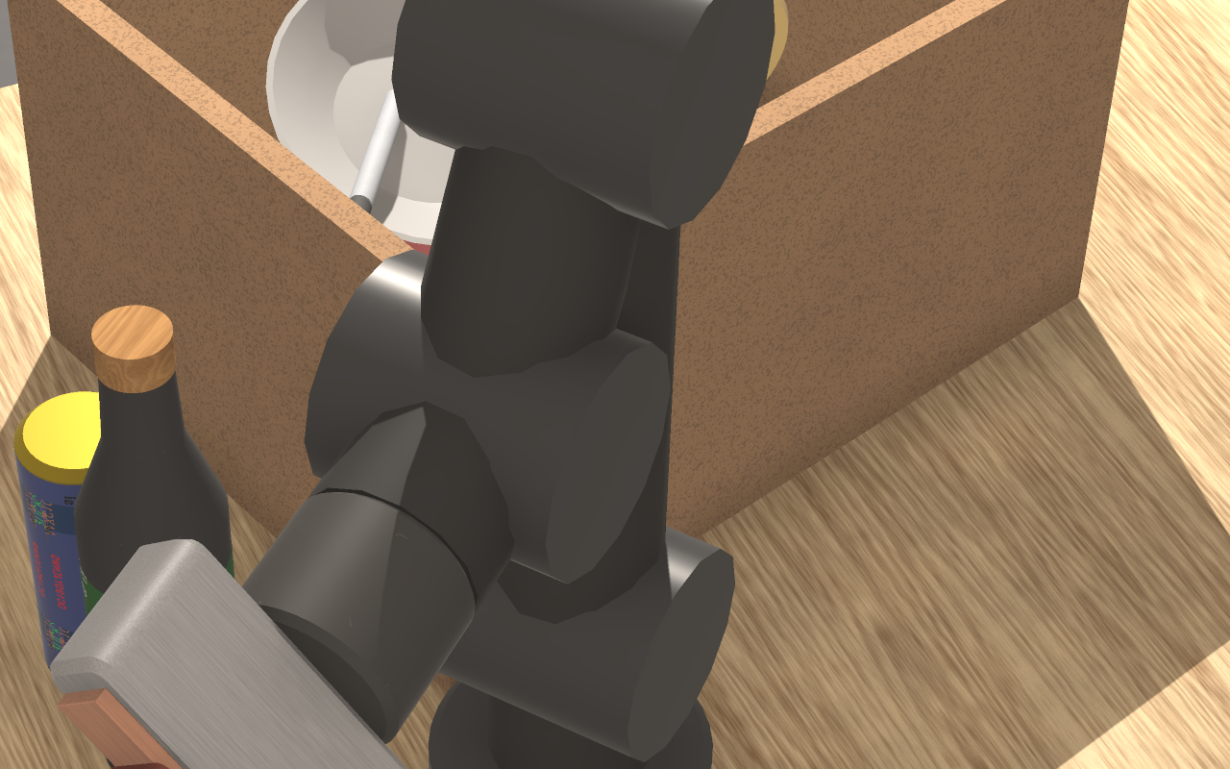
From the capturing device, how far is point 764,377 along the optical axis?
1.370 meters

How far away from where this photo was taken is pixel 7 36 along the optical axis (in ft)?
10.447

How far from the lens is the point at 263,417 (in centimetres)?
135.1

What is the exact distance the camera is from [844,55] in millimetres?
1567

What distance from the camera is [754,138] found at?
1265mm

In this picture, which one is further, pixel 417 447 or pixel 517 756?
pixel 517 756

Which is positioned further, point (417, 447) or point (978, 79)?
point (978, 79)

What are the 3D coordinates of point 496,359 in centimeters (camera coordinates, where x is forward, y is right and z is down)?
(104.4, -4.0, -0.8)

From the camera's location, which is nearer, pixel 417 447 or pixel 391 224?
pixel 417 447

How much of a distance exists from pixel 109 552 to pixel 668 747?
9.56 inches

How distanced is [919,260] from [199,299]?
323mm

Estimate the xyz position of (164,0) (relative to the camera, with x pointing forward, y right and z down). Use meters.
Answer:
(1.405, -0.203, -0.173)

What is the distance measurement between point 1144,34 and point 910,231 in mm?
363

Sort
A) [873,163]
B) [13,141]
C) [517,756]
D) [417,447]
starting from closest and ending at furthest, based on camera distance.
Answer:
[417,447]
[517,756]
[873,163]
[13,141]

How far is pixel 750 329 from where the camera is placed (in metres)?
1.341

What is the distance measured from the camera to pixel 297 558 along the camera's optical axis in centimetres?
101.0

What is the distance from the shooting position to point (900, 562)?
139.8 cm

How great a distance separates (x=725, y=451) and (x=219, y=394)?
22.5 centimetres

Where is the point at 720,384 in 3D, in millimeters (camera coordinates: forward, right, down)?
(1348, 45, 0)

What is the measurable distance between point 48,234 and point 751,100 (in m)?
0.498

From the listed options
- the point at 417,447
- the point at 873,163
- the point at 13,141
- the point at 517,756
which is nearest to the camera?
the point at 417,447

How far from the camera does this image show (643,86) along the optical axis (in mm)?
980

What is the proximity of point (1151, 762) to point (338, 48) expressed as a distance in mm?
478
